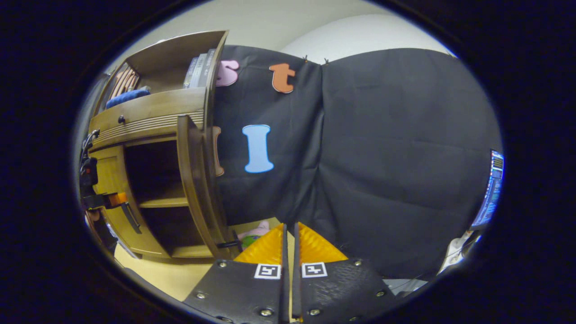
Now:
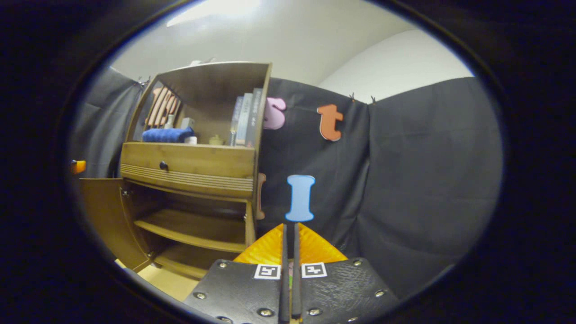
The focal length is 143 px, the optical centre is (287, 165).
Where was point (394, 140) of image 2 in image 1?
[347, 91]
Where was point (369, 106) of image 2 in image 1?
[322, 66]
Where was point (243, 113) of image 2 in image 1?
[197, 68]
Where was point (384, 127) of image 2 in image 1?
[337, 80]
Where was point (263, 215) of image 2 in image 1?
[222, 171]
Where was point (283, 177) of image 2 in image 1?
[238, 128]
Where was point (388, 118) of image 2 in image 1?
[341, 73]
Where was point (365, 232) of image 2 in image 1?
[330, 181]
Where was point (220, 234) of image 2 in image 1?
[181, 191]
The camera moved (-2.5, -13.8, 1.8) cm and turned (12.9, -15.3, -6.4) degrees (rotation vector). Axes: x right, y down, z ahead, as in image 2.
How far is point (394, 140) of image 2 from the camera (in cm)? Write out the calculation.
Same point in image 1: (347, 91)
Lens distortion: too large to triangulate
Estimated depth ≈ 66.8 cm
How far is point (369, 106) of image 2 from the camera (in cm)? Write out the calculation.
Same point in image 1: (322, 66)
Lens distortion: too large to triangulate
Estimated depth ≈ 88.1 cm
